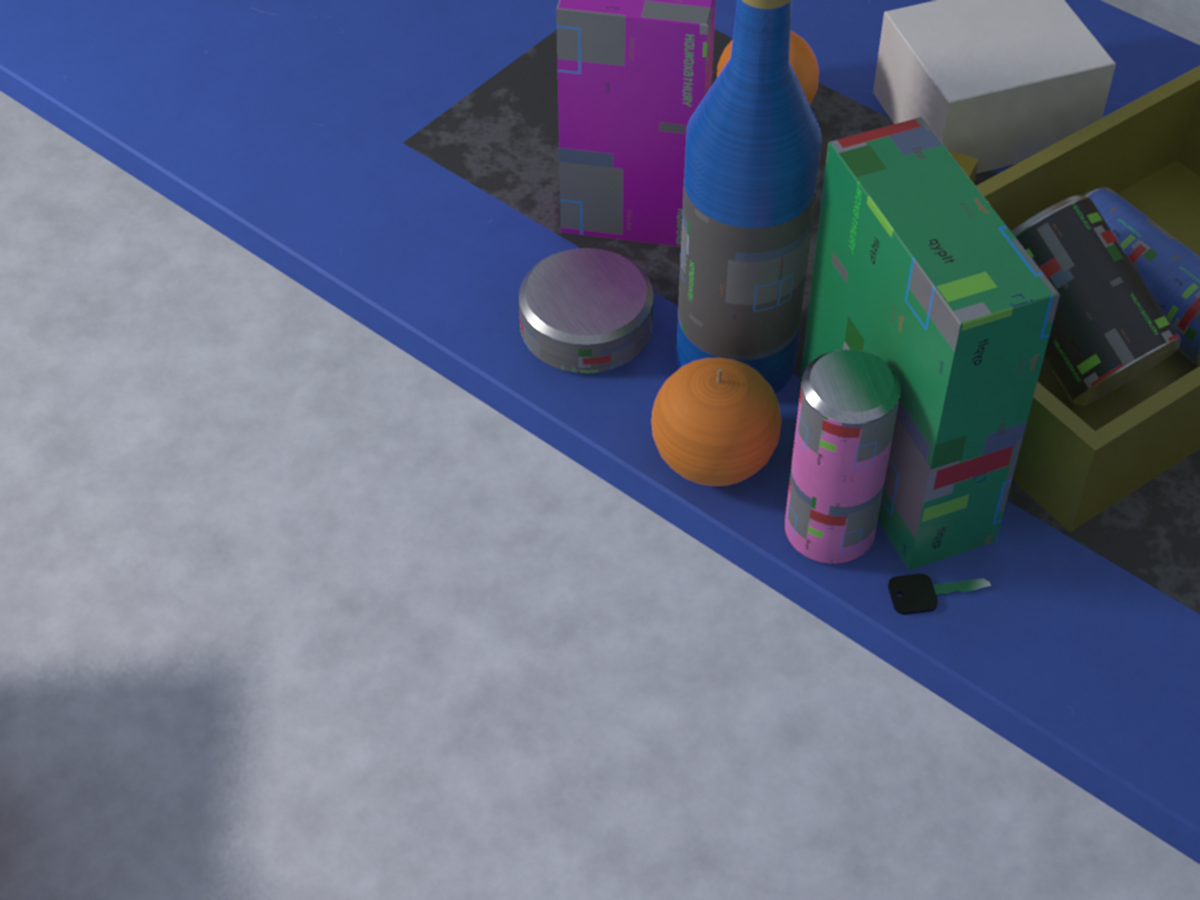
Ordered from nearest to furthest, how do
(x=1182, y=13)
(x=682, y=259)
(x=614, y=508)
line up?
(x=682, y=259) < (x=614, y=508) < (x=1182, y=13)

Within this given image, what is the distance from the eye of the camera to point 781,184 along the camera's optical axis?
1.072 m

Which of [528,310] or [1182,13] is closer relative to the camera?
[528,310]

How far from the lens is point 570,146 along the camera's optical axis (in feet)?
4.089

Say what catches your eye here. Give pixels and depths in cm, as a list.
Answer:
- can (586, 310): 121.2 cm

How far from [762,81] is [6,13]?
0.690 m

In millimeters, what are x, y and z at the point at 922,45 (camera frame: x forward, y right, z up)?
(1320, 219, 275)

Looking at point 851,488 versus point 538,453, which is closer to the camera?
point 851,488

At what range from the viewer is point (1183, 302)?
3.932 feet

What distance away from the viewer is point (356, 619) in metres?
2.208

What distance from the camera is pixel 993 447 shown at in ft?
3.486

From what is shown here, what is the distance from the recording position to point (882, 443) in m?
1.051

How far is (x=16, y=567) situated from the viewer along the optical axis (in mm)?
2254

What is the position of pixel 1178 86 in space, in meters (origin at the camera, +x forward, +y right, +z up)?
(1.289, 0.384, 0.242)

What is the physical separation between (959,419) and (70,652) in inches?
55.64

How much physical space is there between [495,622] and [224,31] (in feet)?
3.045

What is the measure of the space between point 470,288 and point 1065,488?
40.5cm

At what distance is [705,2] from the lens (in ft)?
3.834
